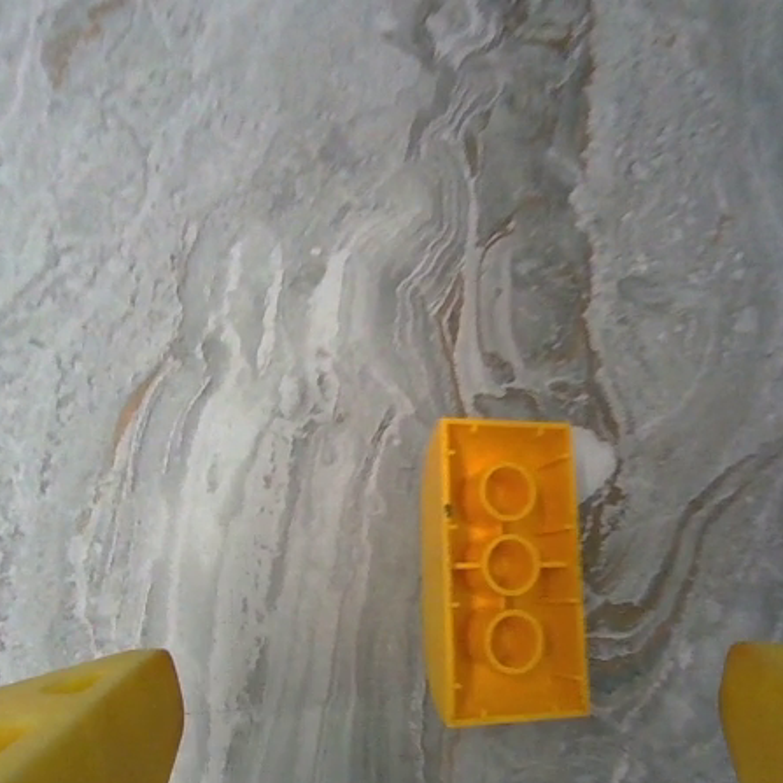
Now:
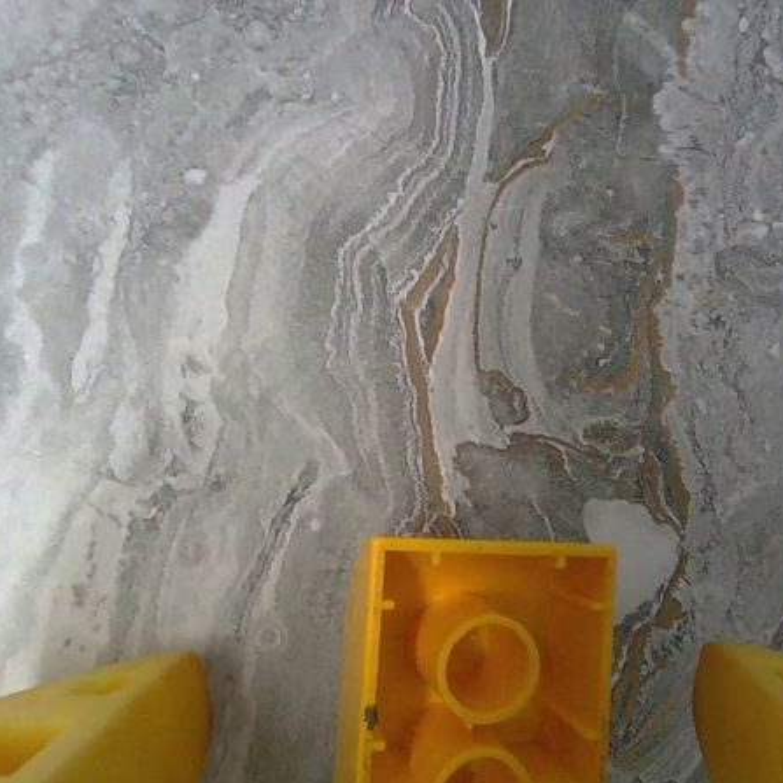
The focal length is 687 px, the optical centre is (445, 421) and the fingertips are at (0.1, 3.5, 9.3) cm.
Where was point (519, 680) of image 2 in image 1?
[525, 499]
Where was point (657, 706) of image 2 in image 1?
[615, 554]
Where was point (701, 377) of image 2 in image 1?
[617, 353]
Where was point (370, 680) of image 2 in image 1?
[445, 490]
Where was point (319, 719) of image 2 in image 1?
[408, 556]
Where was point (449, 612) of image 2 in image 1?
[483, 462]
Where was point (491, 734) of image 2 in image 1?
[513, 528]
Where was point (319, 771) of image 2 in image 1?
[410, 588]
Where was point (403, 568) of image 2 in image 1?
[456, 440]
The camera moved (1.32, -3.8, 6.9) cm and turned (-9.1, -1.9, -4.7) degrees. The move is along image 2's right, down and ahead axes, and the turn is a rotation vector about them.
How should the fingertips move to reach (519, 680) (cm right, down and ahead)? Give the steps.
In image 1: (525, 499)
Lens distortion: small
Corrected for the turn = (525, 499) rotated by (9.1, 1.9, 4.7) degrees = (545, 397)
Disparity in y = 397 - 680 = -283 px
Pixels from centre = 397 - 421 = -24 px
Depth = (focal length · move down - pixels from centre · move ahead) / disparity = (687 · (-3.8) - (-24) · 6.9) / (-283) = (-2610.6 - (-165.6)) / (-283) = -2445 / (-283) = 8.6 cm
Right of the camera = (x - centre x) · depth / focal length = (519 - 445) · 8.6 / 687 = 0.9 cm
Down from the camera = (y - centre y) · depth / focal length = (680 - 421) · 8.6 / 687 = 3.2 cm
Offset = (right, down, depth) - fingertips = (0.9, 3.2, 8.6) - (0.1, 3.5, 9.3) = (0.8, -0.3, -0.7) cm
Between the fingers? yes
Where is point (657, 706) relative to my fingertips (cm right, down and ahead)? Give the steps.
In image 1: (615, 554)
Lens distortion: small
Corrected for the turn = (615, 554) rotated by (9.1, 1.9, 4.7) degrees = (629, 458)
Disparity in y = 458 - 706 = -248 px
Pixels from centre = 458 - 421 = 37 px
Depth = (focal length · move down - pixels from centre · move ahead) / disparity = (687 · (-3.8) - 37 · 6.9) / (-248) = (-2610.6 - 255.3) / (-248) = -2865.9 / (-248) = 11.6 cm
Right of the camera = (x - centre x) · depth / focal length = (657 - 445) · 11.6 / 687 = 3.6 cm
Down from the camera = (y - centre y) · depth / focal length = (706 - 421) · 11.6 / 687 = 4.8 cm
Offset = (right, down, depth) - fingertips = (3.6, 4.8, 11.6) - (0.1, 3.5, 9.3) = (3.5, 1.3, 2.3) cm
Between the fingers? no
